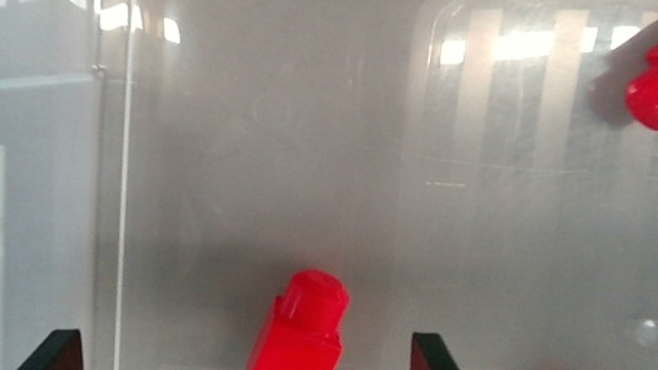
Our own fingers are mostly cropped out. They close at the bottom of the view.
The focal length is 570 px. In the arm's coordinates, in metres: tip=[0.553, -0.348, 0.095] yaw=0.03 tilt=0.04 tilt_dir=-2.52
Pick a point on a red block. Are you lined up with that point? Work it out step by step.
Red block: at (298, 347)
Where the gripper would land: (267, 263)
Error right in the image ≈ 0.014 m
Error up in the image ≈ -0.022 m
Image right, in the arm's axes = (cos(yaw), sin(yaw)) = (cos(0.03), sin(0.03)) = (1.000, 0.030)
Image up, in the arm's axes = (-sin(yaw), cos(yaw)) = (-0.030, 1.000)
Move = error right * image right + error up * image up = 0.014 * (1.000, 0.030) + (-0.022) * (-0.030, 1.000) = (0.015, -0.022) m
New position = tip + move = (0.553, -0.348) + (0.015, -0.022) = (0.568, -0.370) m
Distance to move = sqrt(0.015^2 + (-0.022)^2) = 0.027 m
Lined up (within 0.02 m)? 0.027 >= 0.02, so no
